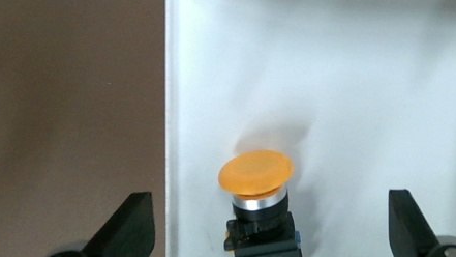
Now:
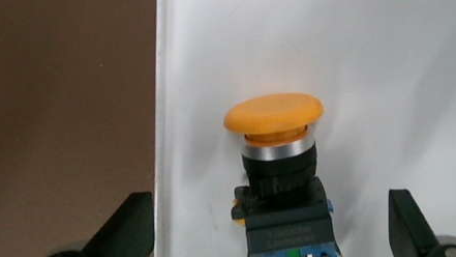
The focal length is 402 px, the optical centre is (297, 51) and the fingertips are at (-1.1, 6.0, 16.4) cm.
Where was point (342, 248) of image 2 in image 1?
out of view
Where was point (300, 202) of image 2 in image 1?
[275, 237]
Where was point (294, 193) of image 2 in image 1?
[270, 232]
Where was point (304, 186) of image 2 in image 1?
[278, 226]
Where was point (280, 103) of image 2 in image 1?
[261, 165]
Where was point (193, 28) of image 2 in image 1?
[194, 101]
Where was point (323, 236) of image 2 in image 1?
out of view
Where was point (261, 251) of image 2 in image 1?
out of view
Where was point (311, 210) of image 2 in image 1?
[283, 244]
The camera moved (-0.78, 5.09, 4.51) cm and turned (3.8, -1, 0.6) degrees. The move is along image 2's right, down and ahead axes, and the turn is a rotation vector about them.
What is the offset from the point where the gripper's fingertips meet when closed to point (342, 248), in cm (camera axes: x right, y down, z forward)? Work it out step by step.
In image 1: out of view, so can't triangulate
Depth: about 18.3 cm
Right of the camera = (x - centre x) * depth / focal length = (342 - 297) * 18.3 / 402 = 2.0 cm
Down from the camera = (y - centre y) * depth / focal length = (248 - 51) * 18.3 / 402 = 9.0 cm
From the fingertips = (right, down, depth) - fingertips = (2.0, 9.0, 18.3) - (-1.1, 6.0, 16.4) = (3.1, 3.0, 1.9) cm
Would closing now pinch that exact spot? no
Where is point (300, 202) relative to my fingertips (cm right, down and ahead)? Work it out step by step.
In image 1: (275, 237)
Lens distortion: small
With the camera's turn undone = (275, 237) rotated by (-3.8, 1, -0.6) degrees = (284, 270)
Disparity in y = 270 - 202 = 68 px
Pixels from centre = 270 - 51 = 219 px
Depth = (focal length * move down - pixels from centre * move ahead) / disparity = (402 * 5.09 - 219 * 4.51) / 68 = (2046.18 - 987.69) / 68 = 1058.49 / 68 = 15.6 cm
Right of the camera = (x - centre x) * depth / focal length = (300 - 297) * 15.6 / 402 = 0.1 cm
Down from the camera = (y - centre y) * depth / focal length = (202 - 51) * 15.6 / 402 = 5.9 cm
From the fingertips = (right, down, depth) - fingertips = (0.1, 5.9, 15.6) - (-1.1, 6.0, 16.4) = (1.2, -0.1, -0.8) cm
Would closing now pinch that exact spot? yes
